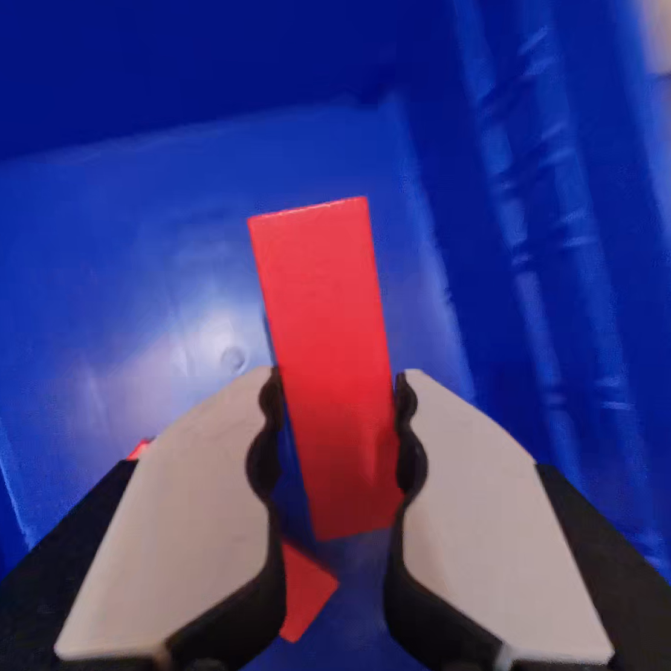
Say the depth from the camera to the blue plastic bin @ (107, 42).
Approximately 15.7 centimetres
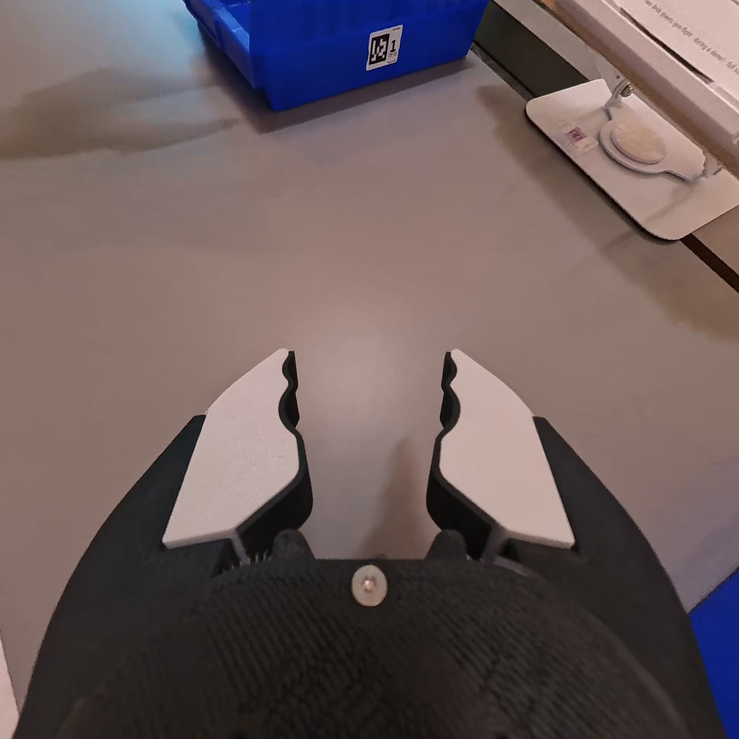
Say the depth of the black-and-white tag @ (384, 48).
Approximately 31.7 centimetres
